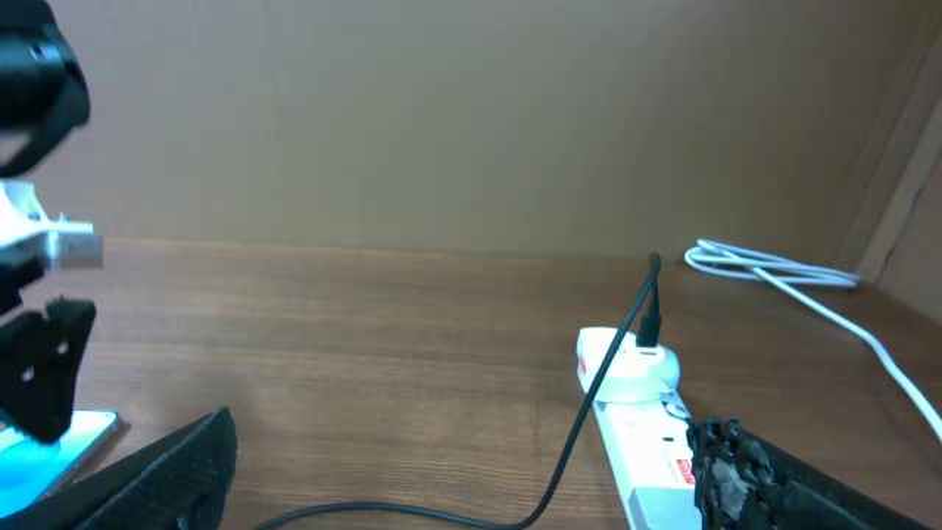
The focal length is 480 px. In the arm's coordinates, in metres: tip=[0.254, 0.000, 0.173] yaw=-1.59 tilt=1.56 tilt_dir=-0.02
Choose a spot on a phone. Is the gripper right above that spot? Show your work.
Phone: pixel (40, 465)
Where the gripper would land: below the picture
Error right in the picture ≈ -0.255 m
Error up in the picture ≈ 0.139 m
Picture right, in the arm's axes = (cos(yaw), sin(yaw)) = (cos(-1.59), sin(-1.59)) = (-0.019, -1.000)
Picture up, in the arm's axes = (-sin(yaw), cos(yaw)) = (1.000, -0.019)
Move = error right · picture right + error up · picture up = -0.255 · (-0.019, -1.000) + 0.139 · (1.000, -0.019) = (0.144, 0.252) m
Goal = tip + move = (0.254, 0.000) + (0.144, 0.252) = (0.398, 0.252) m
Length of the move = √(0.144² + 0.252²) = 0.290 m
Lined up (within 0.02 m)? 0.290 ≥ 0.02, so no
